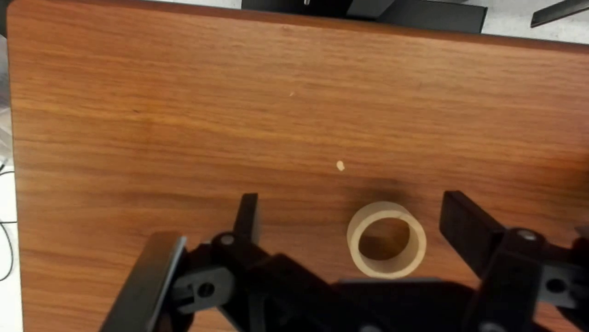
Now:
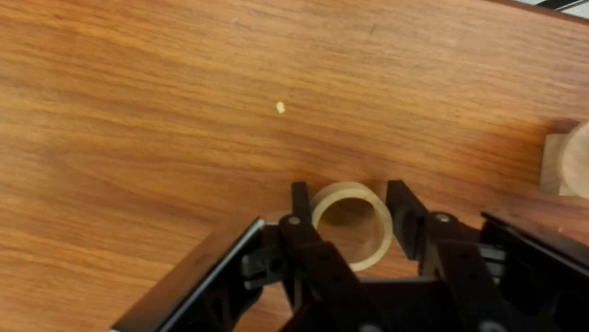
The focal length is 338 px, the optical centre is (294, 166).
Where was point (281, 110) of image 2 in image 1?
[342, 168]
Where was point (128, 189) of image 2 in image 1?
hidden
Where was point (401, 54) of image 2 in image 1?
[448, 105]
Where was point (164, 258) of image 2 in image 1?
hidden
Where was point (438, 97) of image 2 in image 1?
[487, 140]
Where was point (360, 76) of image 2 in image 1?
[411, 130]
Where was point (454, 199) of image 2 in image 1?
hidden
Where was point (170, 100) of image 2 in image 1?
[240, 171]
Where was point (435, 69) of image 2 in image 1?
[482, 115]
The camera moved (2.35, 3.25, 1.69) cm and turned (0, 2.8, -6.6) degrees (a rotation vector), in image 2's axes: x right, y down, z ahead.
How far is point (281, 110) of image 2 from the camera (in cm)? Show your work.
Match in image 1: (342, 168)
Lens distortion: small
Without the rotation = (342, 168) rotated by (0, -2.8, 6.6) degrees = (325, 173)
Disparity in y = 173 - 110 = 63 px
Pixels from centre = 173 - 166 = 7 px
Depth = (focal length * move down - pixels from centre * move ahead) / disparity = (338 * 3.25 - 7 * 1.69) / 63 = (1098.5 - 11.83) / 63 = 1086.67 / 63 = 17.2 cm
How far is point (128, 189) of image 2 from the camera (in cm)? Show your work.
Match in image 1: hidden, so can't triangulate
Estimated depth: about 18.3 cm
